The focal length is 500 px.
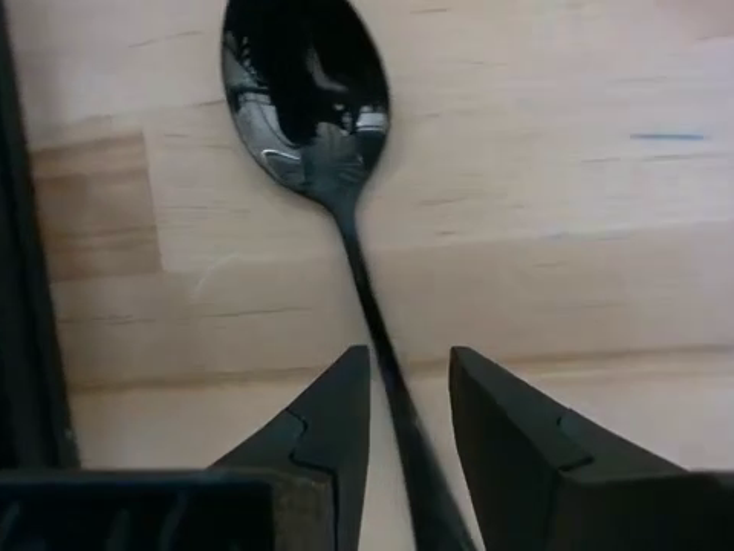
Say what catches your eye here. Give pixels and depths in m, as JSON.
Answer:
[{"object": "black spoon", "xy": [315, 106], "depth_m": 0.122}]

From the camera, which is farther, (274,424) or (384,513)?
(384,513)

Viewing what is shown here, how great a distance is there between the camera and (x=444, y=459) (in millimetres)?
135

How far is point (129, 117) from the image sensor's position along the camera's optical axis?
5.15 inches

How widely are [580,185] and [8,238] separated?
144 millimetres

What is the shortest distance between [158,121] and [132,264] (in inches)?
1.53

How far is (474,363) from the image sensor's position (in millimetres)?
95

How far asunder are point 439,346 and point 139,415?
87mm

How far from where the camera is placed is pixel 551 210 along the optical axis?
0.413 ft

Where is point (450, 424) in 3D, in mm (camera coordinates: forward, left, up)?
(134, -23, -40)

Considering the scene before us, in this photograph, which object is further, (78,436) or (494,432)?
(78,436)

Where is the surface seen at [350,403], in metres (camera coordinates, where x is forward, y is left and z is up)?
(0.076, 0.002, -0.020)

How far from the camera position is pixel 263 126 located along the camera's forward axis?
0.402ft

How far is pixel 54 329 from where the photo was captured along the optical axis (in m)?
0.13

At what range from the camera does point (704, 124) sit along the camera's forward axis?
121 millimetres

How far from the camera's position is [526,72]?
123mm

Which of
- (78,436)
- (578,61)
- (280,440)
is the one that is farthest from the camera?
(78,436)

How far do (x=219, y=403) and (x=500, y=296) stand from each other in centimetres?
8.2
